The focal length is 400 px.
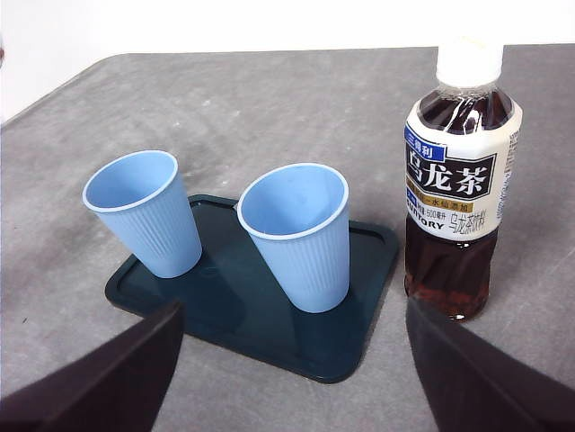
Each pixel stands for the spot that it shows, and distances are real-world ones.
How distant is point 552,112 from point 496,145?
1.158 ft

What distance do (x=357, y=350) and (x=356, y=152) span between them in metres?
0.267

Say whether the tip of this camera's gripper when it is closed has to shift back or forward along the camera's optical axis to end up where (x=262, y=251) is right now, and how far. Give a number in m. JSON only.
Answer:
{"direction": "forward", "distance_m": 0.174}

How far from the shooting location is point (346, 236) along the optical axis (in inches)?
12.07

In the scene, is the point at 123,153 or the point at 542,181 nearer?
the point at 542,181

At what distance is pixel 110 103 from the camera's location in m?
0.764

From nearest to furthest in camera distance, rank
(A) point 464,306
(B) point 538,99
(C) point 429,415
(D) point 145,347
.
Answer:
(D) point 145,347 → (C) point 429,415 → (A) point 464,306 → (B) point 538,99

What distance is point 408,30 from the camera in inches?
26.36

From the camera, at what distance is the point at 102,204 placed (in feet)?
1.204

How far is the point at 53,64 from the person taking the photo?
0.907 meters

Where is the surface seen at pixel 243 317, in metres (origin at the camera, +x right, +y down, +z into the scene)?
(-0.045, 0.090, 0.358)

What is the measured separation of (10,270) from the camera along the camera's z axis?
1.541 ft

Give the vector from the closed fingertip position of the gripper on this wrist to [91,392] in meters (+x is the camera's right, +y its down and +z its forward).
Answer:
(-0.039, 0.003, -0.047)

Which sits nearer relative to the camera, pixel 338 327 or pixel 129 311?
pixel 338 327

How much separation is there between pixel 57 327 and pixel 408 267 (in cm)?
33.5

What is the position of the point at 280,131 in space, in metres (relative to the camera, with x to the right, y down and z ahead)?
(-0.020, -0.118, 0.576)

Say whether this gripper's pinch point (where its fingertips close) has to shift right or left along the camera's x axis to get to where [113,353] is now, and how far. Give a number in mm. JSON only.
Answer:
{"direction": "left", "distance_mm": 40}

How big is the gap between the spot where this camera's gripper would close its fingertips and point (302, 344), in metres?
0.218

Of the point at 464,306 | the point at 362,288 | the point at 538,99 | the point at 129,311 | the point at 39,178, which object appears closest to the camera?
the point at 464,306

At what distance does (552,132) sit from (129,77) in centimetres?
75.4

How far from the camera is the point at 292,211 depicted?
1.148 feet

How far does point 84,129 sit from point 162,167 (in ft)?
1.341

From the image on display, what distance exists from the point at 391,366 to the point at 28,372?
31.7 cm

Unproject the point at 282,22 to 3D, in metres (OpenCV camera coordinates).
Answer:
(-0.022, -0.350, 0.739)

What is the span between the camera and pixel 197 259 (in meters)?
0.414

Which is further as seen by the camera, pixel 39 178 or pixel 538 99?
pixel 39 178

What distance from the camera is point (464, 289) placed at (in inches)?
11.47
